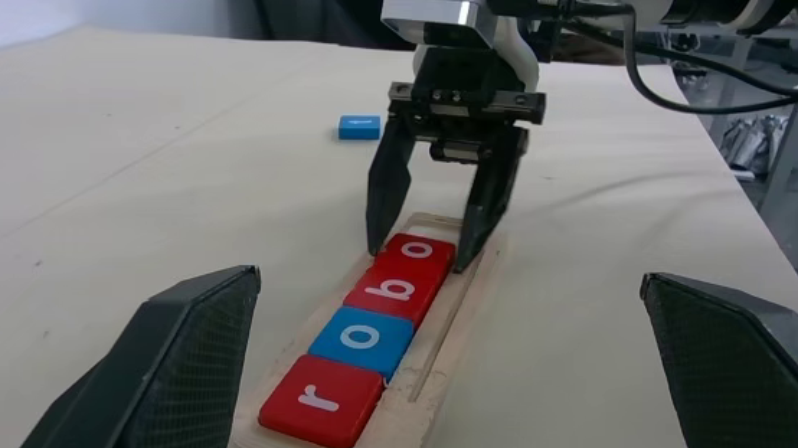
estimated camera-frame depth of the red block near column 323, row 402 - 19 centimeters.
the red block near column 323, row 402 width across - 3 centimeters.
